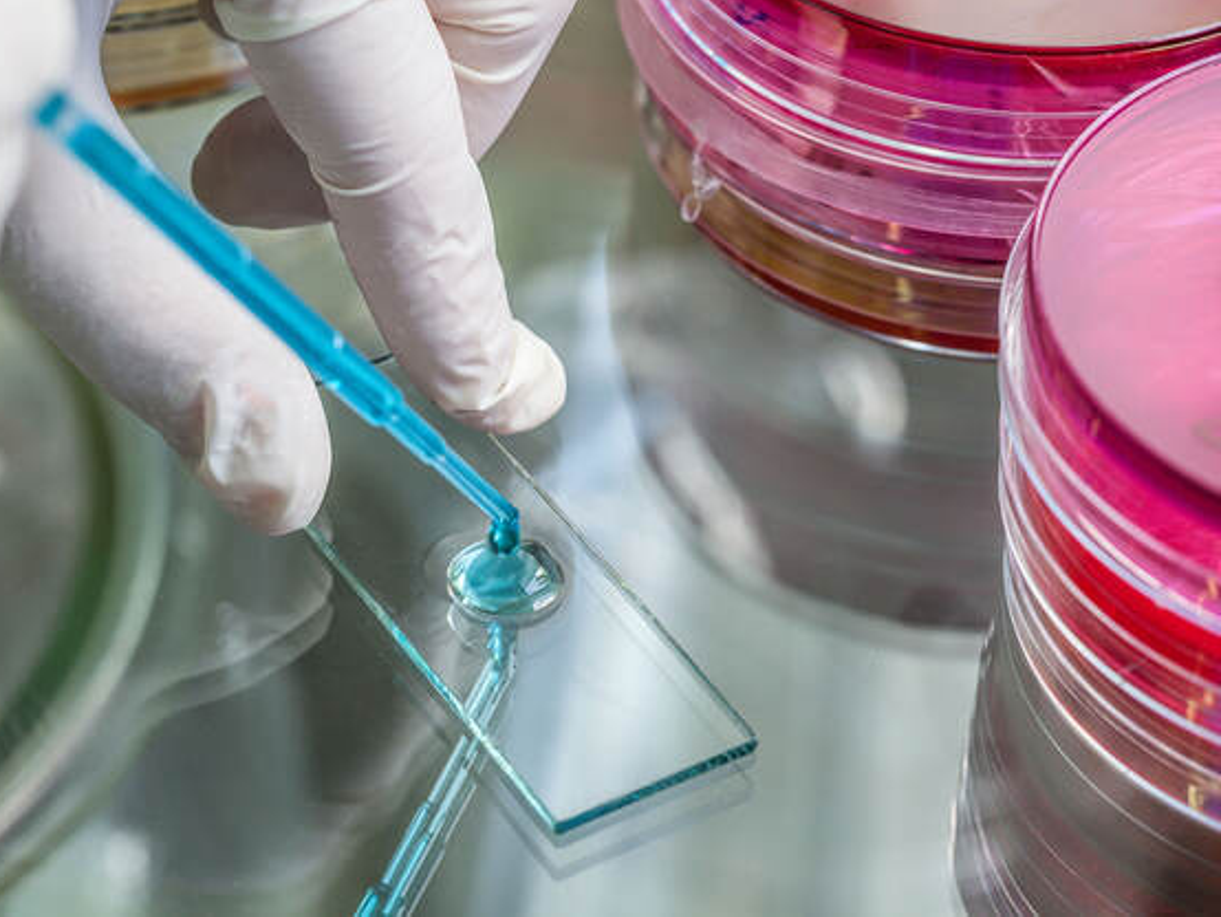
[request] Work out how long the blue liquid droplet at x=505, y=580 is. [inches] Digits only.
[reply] 0.6
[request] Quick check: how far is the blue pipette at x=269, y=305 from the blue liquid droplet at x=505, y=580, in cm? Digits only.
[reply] 7.0
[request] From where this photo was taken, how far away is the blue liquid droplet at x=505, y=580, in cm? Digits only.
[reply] 37.5
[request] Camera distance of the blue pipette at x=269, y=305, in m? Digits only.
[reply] 0.324
